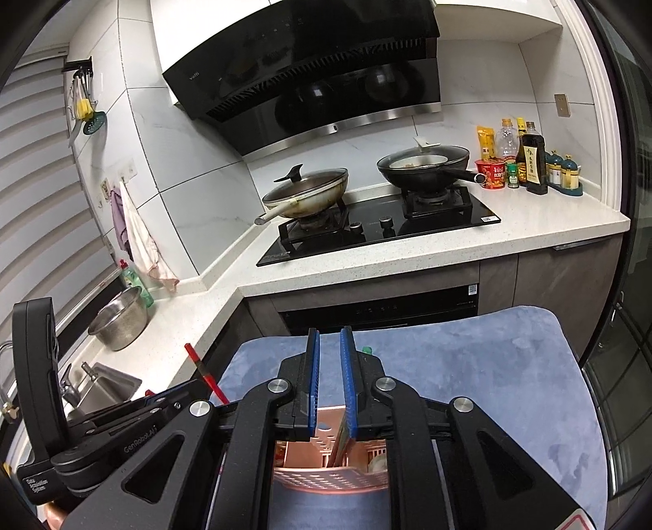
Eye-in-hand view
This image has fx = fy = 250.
### Estimate the distance between the camera and point [355, 363]. In metres, please. Return JSON.
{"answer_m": 0.094}

### The chopstick shaft located at [340, 442] nearer to the lens than point [396, 366]? Return JSON.
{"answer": true}

### Would you say the red chopstick located at [202, 373] sits under 0.1 metres away from the camera? Return JSON.
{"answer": false}

### Is point [245, 138] out past 0.4 metres from the camera? Return JSON.
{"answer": true}

### Which sits in front relative to the camera, point [461, 290] or point [126, 252]? Return JSON.
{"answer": "point [461, 290]"}

### camera to point [410, 76] distance pls
In metres, please. Return JSON.
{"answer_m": 0.668}

### Compute the norm of the vector from the red chopstick located at [202, 373] to the chopstick shaft located at [340, 442]. In metres, please. Return JSON.
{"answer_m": 0.157}

